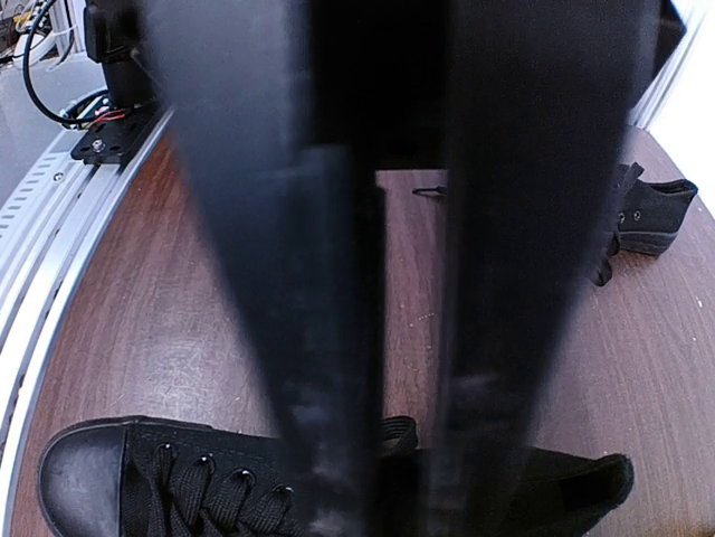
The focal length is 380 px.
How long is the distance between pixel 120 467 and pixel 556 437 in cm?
22.1

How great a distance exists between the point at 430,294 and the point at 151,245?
190 millimetres

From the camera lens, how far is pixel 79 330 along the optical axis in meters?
0.18

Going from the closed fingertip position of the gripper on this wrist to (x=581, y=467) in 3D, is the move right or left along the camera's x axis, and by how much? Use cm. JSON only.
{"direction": "right", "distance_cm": 8.2}

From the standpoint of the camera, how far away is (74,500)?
0.10 m

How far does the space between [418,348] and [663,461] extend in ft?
0.64

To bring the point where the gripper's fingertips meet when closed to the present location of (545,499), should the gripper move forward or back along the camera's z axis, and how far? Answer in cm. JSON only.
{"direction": "forward", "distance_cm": 2.2}

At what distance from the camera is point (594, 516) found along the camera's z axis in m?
0.10

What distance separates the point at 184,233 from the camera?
0.792ft

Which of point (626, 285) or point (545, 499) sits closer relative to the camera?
point (545, 499)

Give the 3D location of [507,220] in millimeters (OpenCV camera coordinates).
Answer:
(11, -3, 28)

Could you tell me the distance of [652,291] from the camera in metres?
0.27

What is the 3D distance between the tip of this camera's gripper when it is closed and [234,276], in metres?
0.08

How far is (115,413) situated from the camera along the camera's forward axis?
16.2cm

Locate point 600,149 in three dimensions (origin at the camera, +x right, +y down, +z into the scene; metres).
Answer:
(0.020, -0.010, 0.027)

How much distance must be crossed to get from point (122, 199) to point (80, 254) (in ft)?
0.19

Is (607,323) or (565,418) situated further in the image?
(607,323)

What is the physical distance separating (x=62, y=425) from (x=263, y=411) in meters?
0.12

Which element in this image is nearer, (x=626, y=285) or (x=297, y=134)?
(x=297, y=134)

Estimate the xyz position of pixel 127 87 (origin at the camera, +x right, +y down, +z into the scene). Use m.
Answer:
(-0.223, -0.169, 0.286)

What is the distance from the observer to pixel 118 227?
0.24 m

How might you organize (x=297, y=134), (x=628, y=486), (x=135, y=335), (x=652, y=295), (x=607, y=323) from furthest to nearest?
(x=652, y=295), (x=607, y=323), (x=135, y=335), (x=628, y=486), (x=297, y=134)

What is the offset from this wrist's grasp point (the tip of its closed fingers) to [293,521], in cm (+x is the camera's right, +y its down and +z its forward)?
(-2.5, 3.0, 1.2)

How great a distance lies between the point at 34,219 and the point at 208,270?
0.17m

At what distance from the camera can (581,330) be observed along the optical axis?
0.23m

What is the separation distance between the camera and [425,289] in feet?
0.79

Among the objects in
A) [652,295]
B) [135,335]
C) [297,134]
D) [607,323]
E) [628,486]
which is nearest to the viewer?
[297,134]
